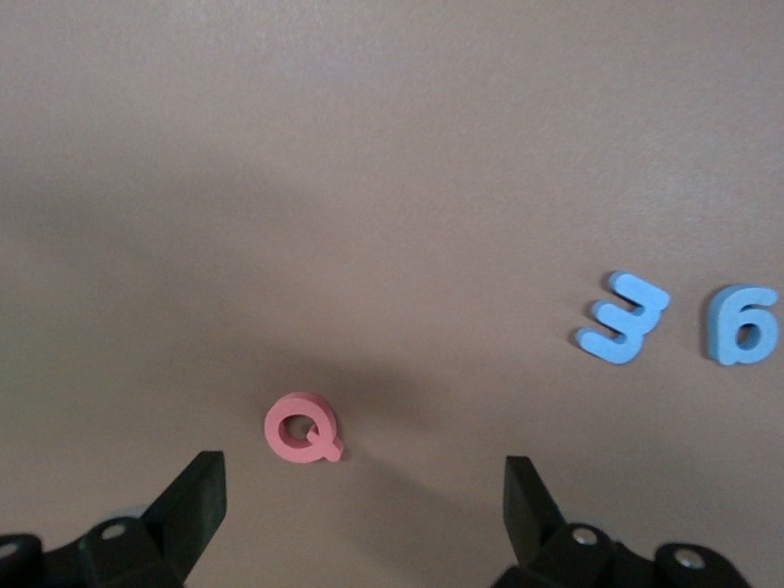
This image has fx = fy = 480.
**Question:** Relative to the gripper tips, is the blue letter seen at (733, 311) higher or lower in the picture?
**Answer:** higher

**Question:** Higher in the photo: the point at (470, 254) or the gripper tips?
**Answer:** the point at (470, 254)

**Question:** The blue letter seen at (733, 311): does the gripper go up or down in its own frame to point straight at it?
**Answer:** up

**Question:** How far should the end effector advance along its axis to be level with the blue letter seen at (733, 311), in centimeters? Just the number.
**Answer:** 3.6

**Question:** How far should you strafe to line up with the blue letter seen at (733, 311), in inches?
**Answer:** right by 5.9

